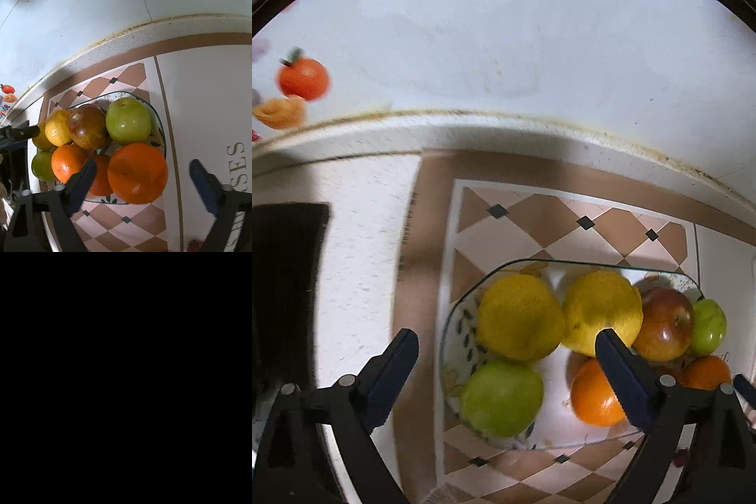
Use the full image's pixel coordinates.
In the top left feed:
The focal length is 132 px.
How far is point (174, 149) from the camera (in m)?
0.169
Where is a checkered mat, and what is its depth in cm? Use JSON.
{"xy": [109, 220], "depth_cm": 17.1}
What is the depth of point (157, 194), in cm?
10.8
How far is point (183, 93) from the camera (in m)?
0.182
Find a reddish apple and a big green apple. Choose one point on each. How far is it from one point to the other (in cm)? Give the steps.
Reddish apple: at (87, 126), depth ≈ 14.6 cm
Big green apple: at (128, 120), depth ≈ 13.0 cm
Difference in the image plane ≈ 5.2 cm
Depth difference = 14.6 - 13.0 = 1.6 cm
Total distance = √(difference in the image plane² + depth difference²) = √(5.2² + 1.6²) = 5.4 cm
